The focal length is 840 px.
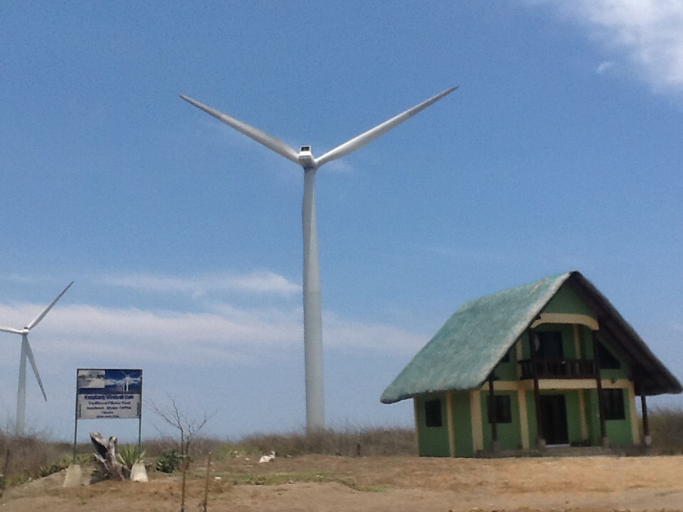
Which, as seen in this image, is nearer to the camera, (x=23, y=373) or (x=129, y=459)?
(x=129, y=459)

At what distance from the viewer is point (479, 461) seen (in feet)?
85.6

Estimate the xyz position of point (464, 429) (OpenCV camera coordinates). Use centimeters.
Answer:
(443, 626, 3048)

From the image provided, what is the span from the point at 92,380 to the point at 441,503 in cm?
1176

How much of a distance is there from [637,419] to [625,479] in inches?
565

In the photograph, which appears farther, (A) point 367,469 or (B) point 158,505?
(A) point 367,469

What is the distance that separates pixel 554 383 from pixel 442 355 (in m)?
4.75

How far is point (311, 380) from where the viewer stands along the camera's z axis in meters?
40.0

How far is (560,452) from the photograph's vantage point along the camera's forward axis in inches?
1161

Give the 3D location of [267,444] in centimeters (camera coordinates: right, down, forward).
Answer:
(-326, 828, 3700)

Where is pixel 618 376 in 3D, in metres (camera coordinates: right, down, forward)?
(10.70, 4.65, 32.56)

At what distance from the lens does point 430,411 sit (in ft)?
109

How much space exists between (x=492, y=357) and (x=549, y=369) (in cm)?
326

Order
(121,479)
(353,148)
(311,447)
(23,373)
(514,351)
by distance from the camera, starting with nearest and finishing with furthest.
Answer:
(121,479) < (514,351) < (311,447) < (353,148) < (23,373)

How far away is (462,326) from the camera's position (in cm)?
3441

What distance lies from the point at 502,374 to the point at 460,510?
1535 centimetres

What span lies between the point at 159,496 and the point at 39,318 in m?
39.9

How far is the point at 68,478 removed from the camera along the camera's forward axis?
21.6 m

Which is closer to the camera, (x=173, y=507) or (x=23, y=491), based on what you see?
(x=173, y=507)

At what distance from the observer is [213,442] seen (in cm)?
3997

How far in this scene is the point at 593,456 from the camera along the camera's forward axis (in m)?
29.4

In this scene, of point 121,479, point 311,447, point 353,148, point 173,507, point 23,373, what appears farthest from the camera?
point 23,373

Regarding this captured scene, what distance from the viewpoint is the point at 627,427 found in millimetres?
32312
